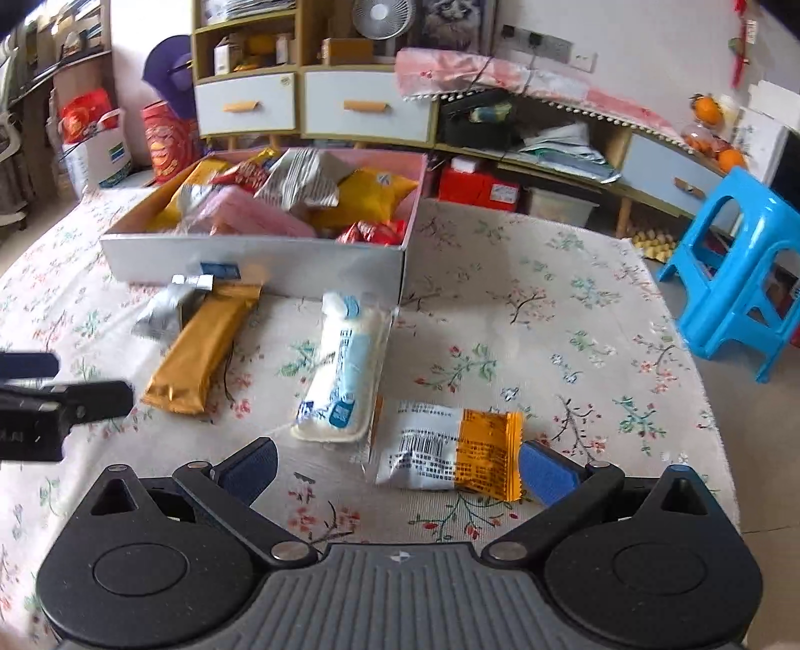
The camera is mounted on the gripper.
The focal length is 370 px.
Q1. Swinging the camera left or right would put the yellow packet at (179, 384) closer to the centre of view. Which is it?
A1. left

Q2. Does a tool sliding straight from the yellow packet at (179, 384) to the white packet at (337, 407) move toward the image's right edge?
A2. yes

